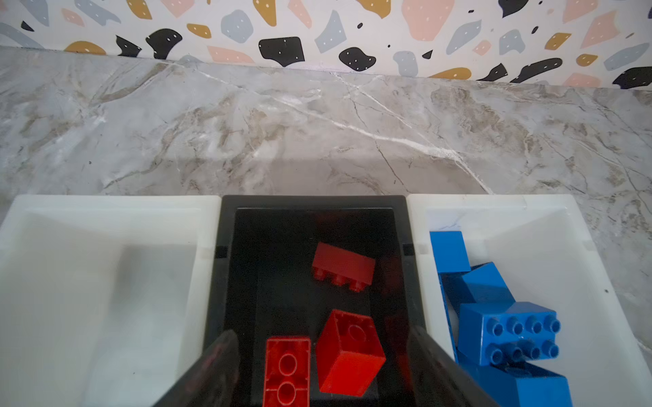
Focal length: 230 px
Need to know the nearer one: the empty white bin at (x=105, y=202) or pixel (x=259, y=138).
the empty white bin at (x=105, y=202)
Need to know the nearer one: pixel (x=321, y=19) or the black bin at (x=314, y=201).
the black bin at (x=314, y=201)
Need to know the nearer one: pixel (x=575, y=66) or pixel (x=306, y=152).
pixel (x=306, y=152)
